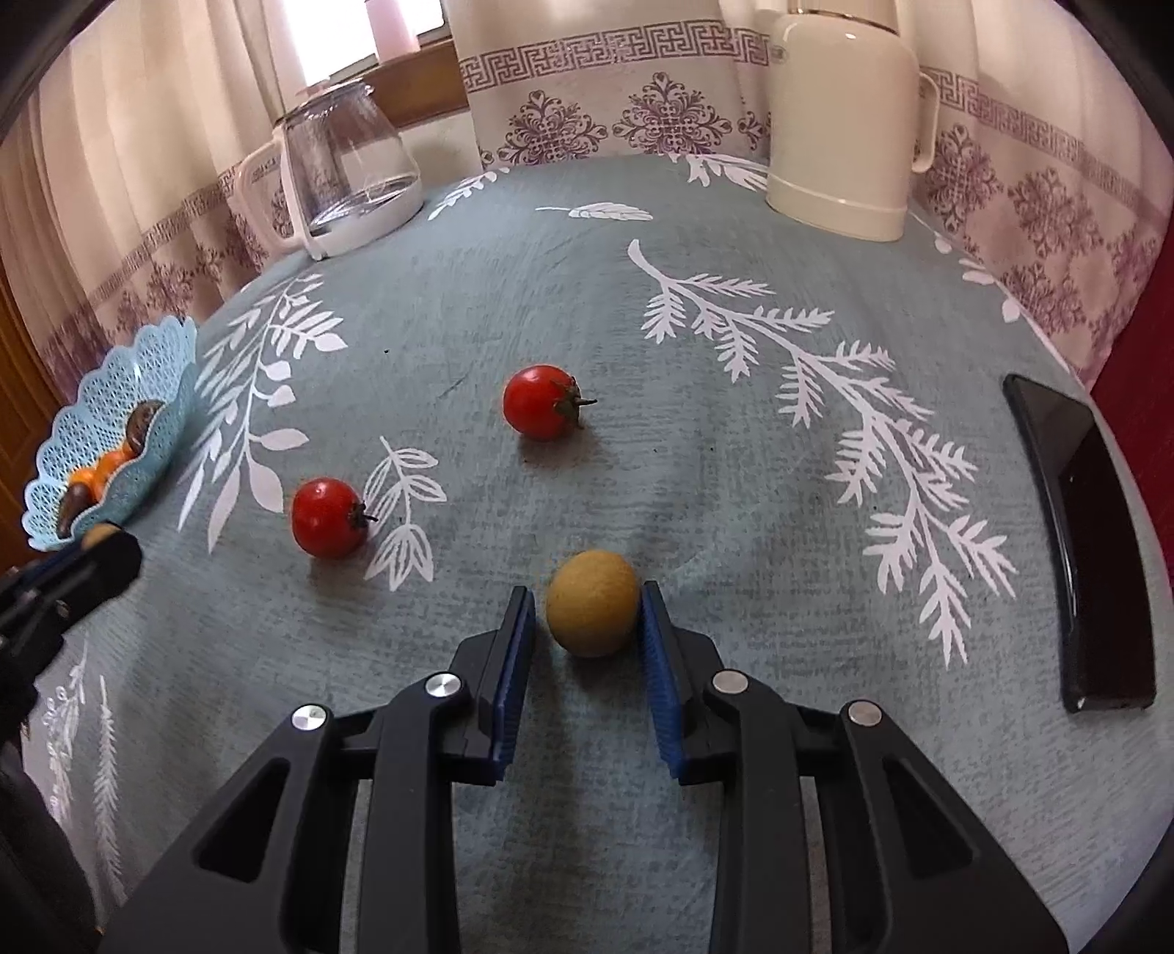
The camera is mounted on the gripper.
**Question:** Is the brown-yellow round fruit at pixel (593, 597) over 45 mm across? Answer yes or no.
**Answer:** no

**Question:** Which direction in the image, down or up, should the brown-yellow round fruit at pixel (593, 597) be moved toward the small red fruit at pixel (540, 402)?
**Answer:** up

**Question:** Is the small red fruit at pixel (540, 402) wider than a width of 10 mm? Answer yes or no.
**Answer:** yes

